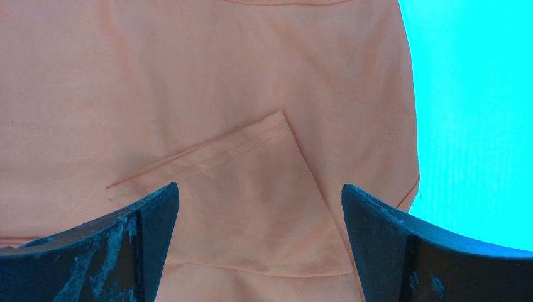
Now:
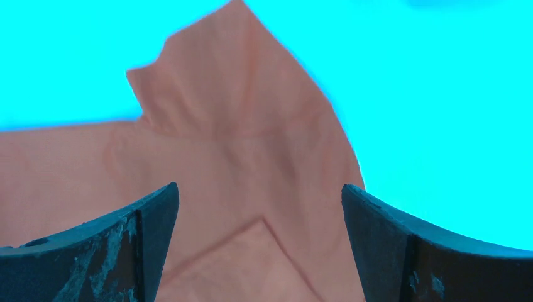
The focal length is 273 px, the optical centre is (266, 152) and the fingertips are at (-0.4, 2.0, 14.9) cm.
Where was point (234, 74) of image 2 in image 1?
out of view
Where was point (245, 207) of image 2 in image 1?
[263, 96]
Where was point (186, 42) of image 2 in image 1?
out of view
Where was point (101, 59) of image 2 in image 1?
out of view
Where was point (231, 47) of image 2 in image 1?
out of view
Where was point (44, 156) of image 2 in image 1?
out of view
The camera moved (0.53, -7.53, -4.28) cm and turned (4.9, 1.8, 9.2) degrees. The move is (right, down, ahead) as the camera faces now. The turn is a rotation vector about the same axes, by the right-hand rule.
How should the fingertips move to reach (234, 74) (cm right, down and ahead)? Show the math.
Same point in image 1: out of view, so can't triangulate
Estimated depth ≈ 25.4 cm
Right of the camera = (x − centre x) × depth / focal length = (234 − 266) × 25.4 / 273 = -3.0 cm
Down from the camera = (y − centre y) × depth / focal length = (74 − 152) × 25.4 / 273 = -7.3 cm
Offset = (right, down, depth) − fingertips = (-3.0, -7.3, 25.4) − (-0.4, 2.0, 14.9) = (-2.6, -9.3, 10.5) cm
Between the fingers? no
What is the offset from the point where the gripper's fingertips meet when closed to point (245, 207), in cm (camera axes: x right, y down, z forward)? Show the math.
Same point in image 1: (263, 96)
Lens distortion: small
With the camera's turn undone = (263, 96) rotated by (-4.9, -1.8, -9.2) degrees = (248, 122)
Shift in y = 122 − 207 = -85 px
Pixels from centre = 122 − 152 = -30 px
Depth = (focal length × move down − pixels from centre × move ahead) / shift = (273 × (-7.53) − (-30) × (-4.28)) / (-85) = (-2055.69 − 128.4) / (-85) = -2184.09 / (-85) = 25.7 cm
Right of the camera = (x − centre x) × depth / focal length = (245 − 266) × 25.7 / 273 = -2.0 cm
Down from the camera = (y − centre y) × depth / focal length = (207 − 152) × 25.7 / 273 = 5.2 cm
Offset = (right, down, depth) − fingertips = (-2.0, 5.2, 25.7) − (-0.4, 2.0, 14.9) = (-1.6, 3.2, 10.8) cm
Between the fingers? no
